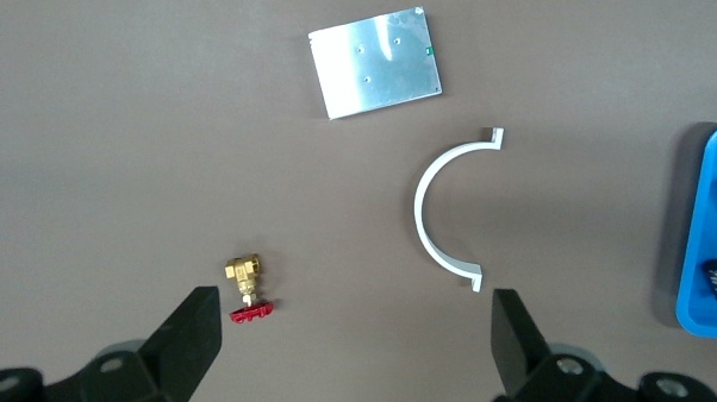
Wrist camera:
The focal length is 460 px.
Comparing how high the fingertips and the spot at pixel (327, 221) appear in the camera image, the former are lower.
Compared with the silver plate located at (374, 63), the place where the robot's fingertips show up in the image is lower.
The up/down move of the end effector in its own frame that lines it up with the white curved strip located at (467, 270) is 0.130 m down.
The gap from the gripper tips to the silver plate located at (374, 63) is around 0.378 m.
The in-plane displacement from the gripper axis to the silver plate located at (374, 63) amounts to 0.002 m left and 0.115 m up.
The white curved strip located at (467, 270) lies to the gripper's right.
